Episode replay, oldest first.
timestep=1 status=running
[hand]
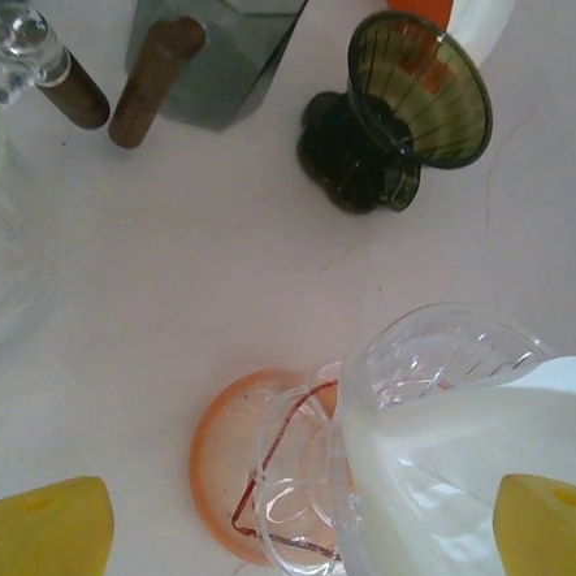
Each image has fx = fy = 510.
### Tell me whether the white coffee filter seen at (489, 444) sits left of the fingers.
no

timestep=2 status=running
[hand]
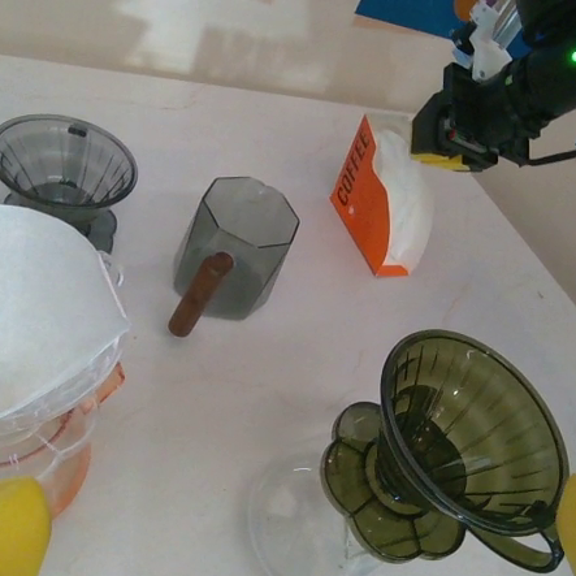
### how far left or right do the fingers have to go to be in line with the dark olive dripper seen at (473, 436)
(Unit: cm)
right 9.9 cm

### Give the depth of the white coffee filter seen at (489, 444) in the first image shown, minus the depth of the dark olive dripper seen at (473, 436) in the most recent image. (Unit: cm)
-15.0 cm

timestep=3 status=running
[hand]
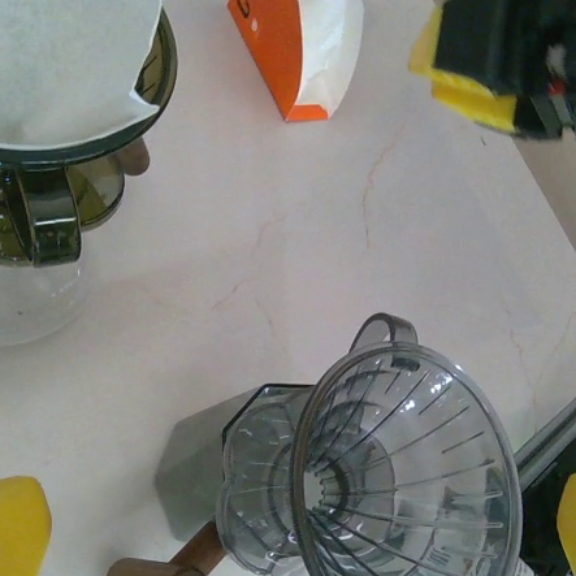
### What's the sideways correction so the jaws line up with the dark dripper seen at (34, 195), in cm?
left 7.6 cm

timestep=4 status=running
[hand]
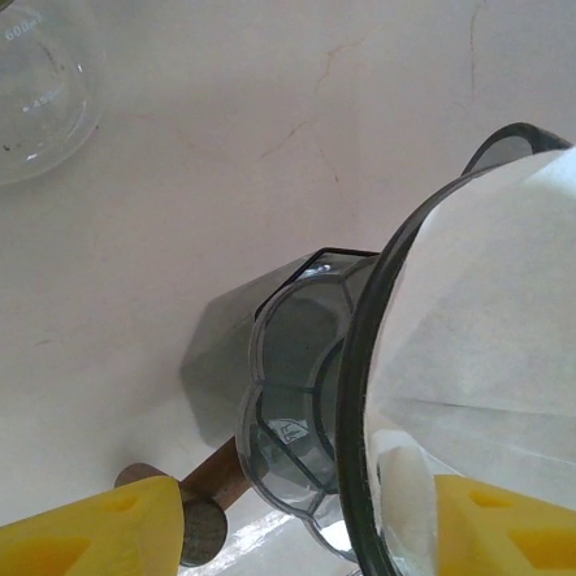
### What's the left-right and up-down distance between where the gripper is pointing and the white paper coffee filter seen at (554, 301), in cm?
right 6.3 cm, up 2.0 cm

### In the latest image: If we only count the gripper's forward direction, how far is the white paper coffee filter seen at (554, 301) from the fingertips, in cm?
4.6 cm

